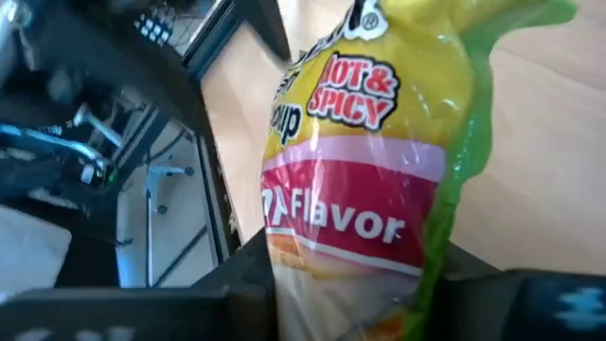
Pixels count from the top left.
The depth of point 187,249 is 73 in.
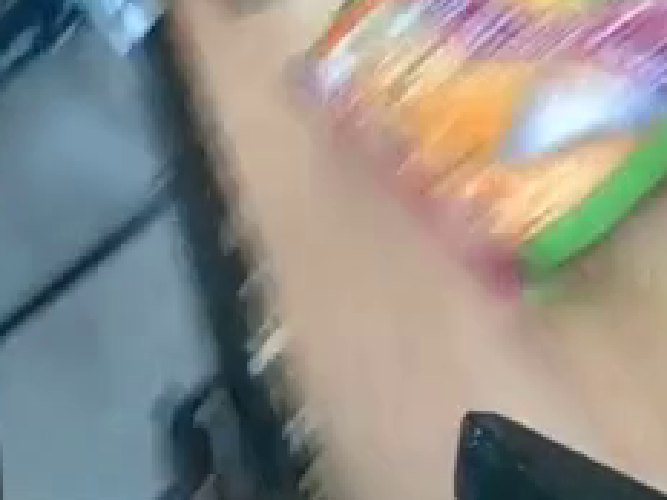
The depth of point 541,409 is 10 in.
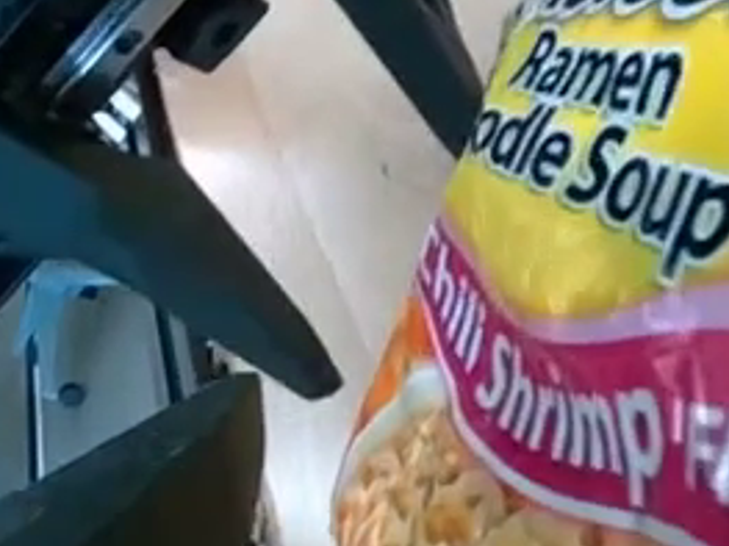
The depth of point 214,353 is 11 in.
